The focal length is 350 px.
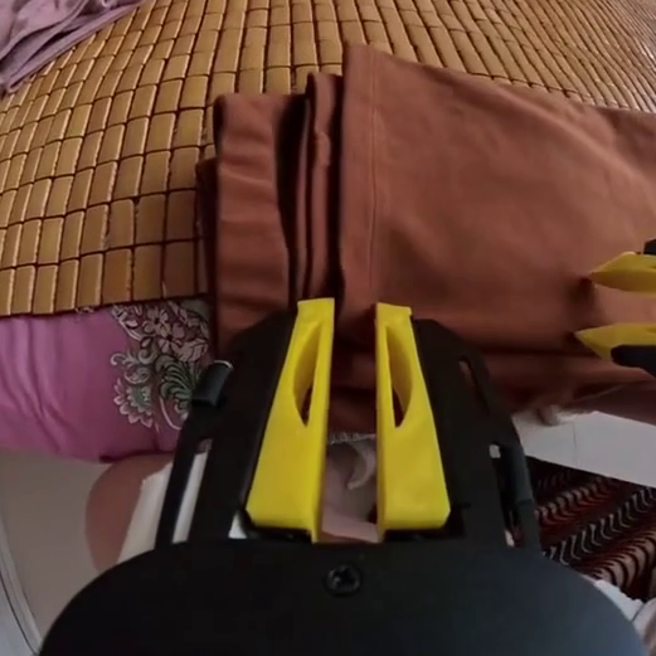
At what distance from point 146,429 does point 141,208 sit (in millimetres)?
189

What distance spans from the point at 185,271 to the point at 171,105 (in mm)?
185

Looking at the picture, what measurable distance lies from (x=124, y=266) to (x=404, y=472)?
0.29 meters

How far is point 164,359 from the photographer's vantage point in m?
0.27

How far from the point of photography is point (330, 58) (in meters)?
0.32

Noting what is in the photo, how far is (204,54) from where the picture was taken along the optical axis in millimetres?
314

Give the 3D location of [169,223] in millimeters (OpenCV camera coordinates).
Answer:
(-137, -87, 279)

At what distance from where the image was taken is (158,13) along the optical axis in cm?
33.6

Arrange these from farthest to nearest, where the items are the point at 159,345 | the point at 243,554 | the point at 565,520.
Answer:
the point at 565,520 > the point at 159,345 > the point at 243,554

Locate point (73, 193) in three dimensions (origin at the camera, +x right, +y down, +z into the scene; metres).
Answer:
(-0.255, -0.126, 0.284)

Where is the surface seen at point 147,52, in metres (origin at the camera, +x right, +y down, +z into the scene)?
(-0.230, -0.328, 0.319)

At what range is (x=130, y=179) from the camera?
284mm

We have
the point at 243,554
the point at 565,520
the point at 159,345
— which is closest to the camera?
the point at 243,554

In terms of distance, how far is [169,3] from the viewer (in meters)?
0.34

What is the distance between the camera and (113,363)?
266 millimetres

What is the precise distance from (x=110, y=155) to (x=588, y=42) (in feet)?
2.43

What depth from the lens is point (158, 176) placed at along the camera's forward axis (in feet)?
0.94

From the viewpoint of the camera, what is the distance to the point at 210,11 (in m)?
0.33

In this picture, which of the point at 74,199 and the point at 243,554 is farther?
the point at 74,199

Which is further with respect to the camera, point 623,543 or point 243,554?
point 623,543

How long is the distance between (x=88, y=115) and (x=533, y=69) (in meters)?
0.56

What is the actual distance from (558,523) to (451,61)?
0.64 meters

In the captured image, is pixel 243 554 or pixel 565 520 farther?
pixel 565 520
